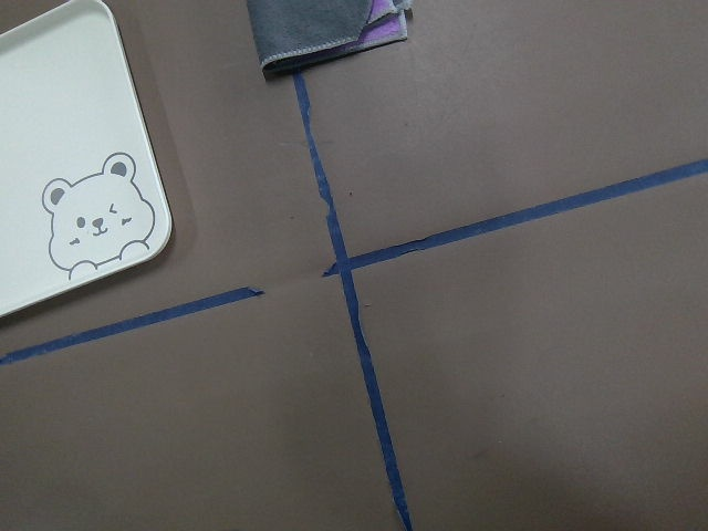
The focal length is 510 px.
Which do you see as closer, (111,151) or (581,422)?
(581,422)

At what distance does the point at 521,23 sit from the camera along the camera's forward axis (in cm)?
42.0

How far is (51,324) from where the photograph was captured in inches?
18.78

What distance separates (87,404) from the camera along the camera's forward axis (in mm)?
464

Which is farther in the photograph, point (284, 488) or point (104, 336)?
point (104, 336)

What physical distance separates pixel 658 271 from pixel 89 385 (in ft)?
1.604

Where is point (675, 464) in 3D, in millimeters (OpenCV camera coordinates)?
(234, 146, 372)

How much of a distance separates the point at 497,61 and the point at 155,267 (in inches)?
13.57

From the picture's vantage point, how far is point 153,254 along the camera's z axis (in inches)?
17.84

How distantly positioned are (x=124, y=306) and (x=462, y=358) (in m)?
0.303

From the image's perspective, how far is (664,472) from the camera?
37.3 cm

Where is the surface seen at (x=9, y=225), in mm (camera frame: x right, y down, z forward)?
(-335, -37, 494)

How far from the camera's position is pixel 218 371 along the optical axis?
44.3 cm

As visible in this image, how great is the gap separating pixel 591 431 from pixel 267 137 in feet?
1.167

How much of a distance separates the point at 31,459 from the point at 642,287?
54.7 centimetres

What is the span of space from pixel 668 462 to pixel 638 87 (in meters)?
0.284

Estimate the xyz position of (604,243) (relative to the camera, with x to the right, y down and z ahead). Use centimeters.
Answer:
(19.2, -1.5, 39.4)

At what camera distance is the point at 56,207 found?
0.486 m

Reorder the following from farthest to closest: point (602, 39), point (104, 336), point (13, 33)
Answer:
point (13, 33) > point (104, 336) > point (602, 39)

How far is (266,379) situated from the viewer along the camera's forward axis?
435mm

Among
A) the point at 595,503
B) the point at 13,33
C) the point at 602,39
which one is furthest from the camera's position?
the point at 13,33

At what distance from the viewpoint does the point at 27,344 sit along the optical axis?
48.0cm

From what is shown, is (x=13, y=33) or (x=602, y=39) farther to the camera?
(x=13, y=33)
